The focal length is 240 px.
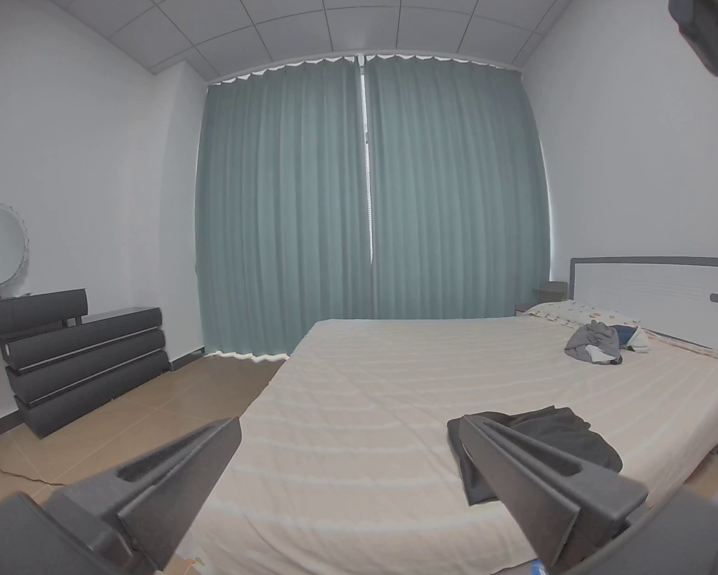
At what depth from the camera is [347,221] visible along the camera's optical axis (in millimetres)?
1923

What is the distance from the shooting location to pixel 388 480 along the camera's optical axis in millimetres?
303

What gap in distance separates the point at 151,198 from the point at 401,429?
2.34 metres

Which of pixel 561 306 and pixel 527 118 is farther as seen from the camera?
pixel 527 118

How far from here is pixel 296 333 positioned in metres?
2.00

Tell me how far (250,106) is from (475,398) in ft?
9.22

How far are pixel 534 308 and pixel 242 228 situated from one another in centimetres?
249.7

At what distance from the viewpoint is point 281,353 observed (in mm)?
2014

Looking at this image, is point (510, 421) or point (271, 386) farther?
point (271, 386)

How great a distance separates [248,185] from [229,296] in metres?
1.02

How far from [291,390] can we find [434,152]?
2.08 meters

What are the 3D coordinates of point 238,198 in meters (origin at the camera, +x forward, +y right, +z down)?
(1.949, -1.078, -0.822)

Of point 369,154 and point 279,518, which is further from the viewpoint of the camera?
point 369,154

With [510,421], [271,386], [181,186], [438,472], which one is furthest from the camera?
[181,186]

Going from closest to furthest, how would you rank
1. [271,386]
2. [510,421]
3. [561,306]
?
[510,421]
[271,386]
[561,306]

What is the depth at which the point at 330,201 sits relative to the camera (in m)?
1.92

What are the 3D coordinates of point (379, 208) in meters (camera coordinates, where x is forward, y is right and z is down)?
(1.907, 0.168, -0.642)

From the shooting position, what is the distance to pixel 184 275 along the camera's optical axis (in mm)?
1829

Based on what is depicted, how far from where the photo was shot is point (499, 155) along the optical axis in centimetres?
183.1

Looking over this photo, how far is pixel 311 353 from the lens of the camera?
93.1cm

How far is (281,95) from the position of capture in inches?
73.83

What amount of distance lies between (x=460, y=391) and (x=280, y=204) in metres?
1.92

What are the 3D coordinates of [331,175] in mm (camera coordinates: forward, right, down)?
(1908, -226, -938)
